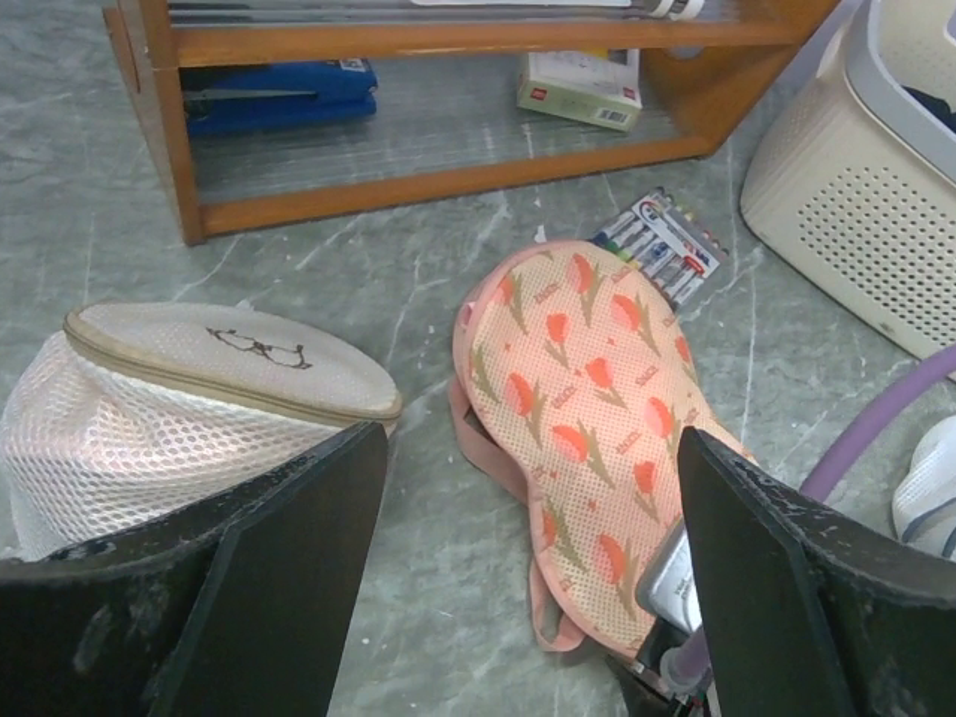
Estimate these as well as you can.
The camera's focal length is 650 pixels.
quick check: the blue stapler located at (245, 97) left or right of the tool tip

Left

quick check: the bag located at (175, 395) left or right of the tool tip

Left

Advance the TCP 20 centimetres along its approach direction: would it remain short of the bag located at (175, 395)? (yes/no)

No

What's the along-axis gap between the gripper tips and the blue stapler located at (245, 97)? Round it.

Roughly 35 centimetres

